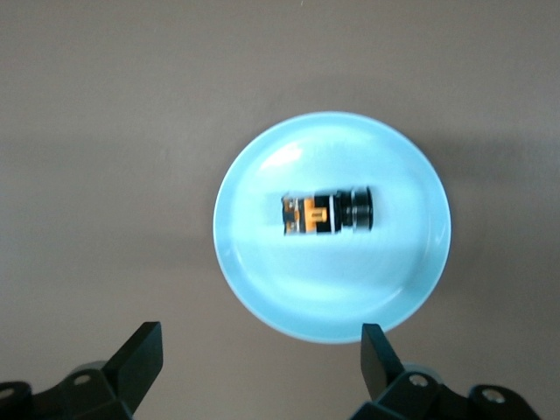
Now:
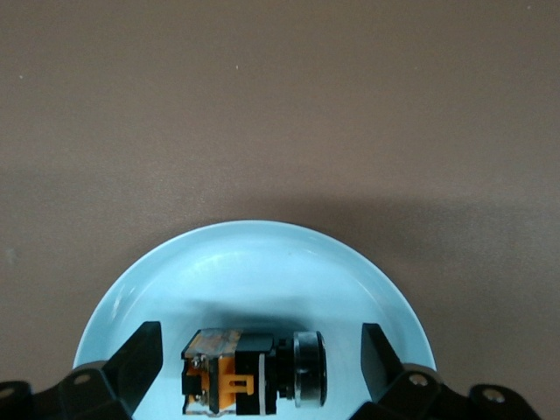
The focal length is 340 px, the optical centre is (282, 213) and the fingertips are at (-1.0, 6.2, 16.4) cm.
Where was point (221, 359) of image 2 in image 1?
[306, 200]
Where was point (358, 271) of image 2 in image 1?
[401, 150]
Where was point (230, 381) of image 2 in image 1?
[312, 214]
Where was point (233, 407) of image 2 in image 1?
[314, 230]
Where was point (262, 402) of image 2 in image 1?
[332, 226]
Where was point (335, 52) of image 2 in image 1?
out of view
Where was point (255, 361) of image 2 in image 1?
[327, 200]
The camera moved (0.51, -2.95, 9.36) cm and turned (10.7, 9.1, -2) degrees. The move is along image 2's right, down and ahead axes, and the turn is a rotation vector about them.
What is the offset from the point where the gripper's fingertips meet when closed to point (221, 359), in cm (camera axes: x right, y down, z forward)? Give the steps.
Match in image 1: (306, 200)
Lens distortion: small
Corrected for the turn = (306, 200) rotated by (-10.7, -9.1, 2) degrees = (251, 264)
Disparity in y = 264 - 359 = -95 px
Pixels from centre = 264 - 213 = 51 px
Depth = (focal length * move down - pixels from centre * move ahead) / disparity = (340 * (-2.95) - 51 * 9.36) / (-95) = (-1003 - 477.36) / (-95) = -1480.36 / (-95) = 15.6 cm
Right of the camera = (x - centre x) * depth / focal length = (221 - 282) * 15.6 / 340 = -2.8 cm
Down from the camera = (y - centre y) * depth / focal length = (359 - 213) * 15.6 / 340 = 6.7 cm
Offset = (right, down, depth) - fingertips = (-2.8, 6.7, 15.6) - (-1.0, 6.2, 16.4) = (-1.8, 0.5, -0.8) cm
Between the fingers? yes
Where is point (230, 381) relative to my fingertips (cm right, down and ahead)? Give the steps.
Match in image 1: (312, 214)
Lens distortion: small
Corrected for the turn = (312, 214) rotated by (-10.7, -9.1, 2) degrees = (257, 278)
Disparity in y = 278 - 381 = -103 px
Pixels from centre = 278 - 213 = 65 px
Depth = (focal length * move down - pixels from centre * move ahead) / disparity = (340 * (-2.95) - 65 * 9.36) / (-103) = (-1003 - 608.4) / (-103) = -1611.4 / (-103) = 15.6 cm
Right of the camera = (x - centre x) * depth / focal length = (230 - 282) * 15.6 / 340 = -2.4 cm
Down from the camera = (y - centre y) * depth / focal length = (381 - 213) * 15.6 / 340 = 7.7 cm
Offset = (right, down, depth) - fingertips = (-2.4, 7.7, 15.6) - (-1.0, 6.2, 16.4) = (-1.4, 1.5, -0.8) cm
Between the fingers? maybe
